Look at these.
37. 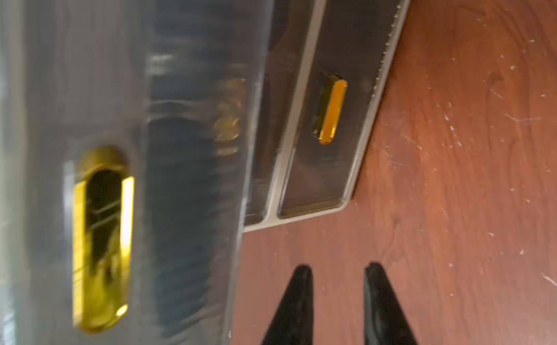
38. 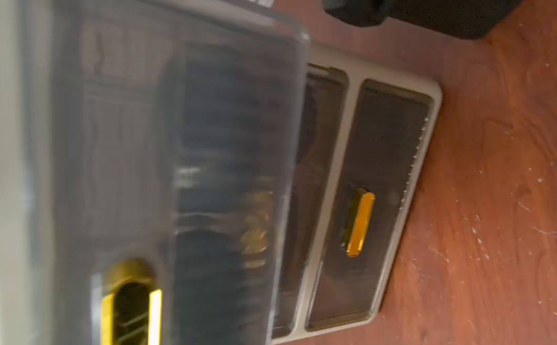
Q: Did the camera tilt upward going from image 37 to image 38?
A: Yes.
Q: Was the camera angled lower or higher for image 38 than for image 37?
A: Higher.
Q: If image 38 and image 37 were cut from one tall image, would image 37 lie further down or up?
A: Down.
